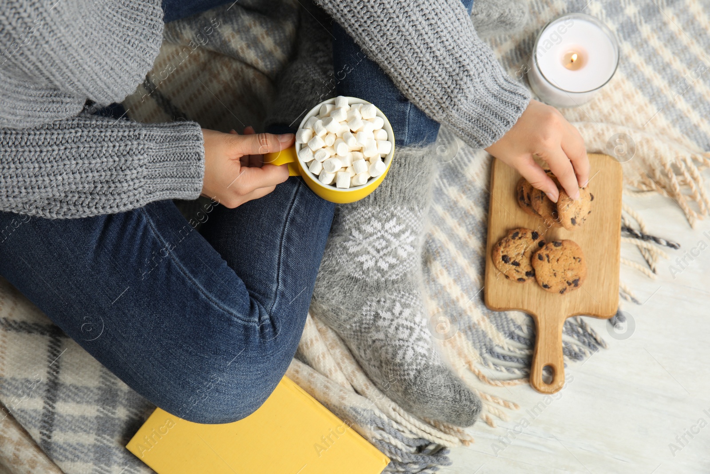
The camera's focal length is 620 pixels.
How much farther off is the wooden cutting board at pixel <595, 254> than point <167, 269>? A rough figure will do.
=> 135 millimetres.
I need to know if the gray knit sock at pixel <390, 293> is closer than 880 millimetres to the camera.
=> Yes.
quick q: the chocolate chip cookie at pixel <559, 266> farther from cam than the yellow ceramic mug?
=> Yes.
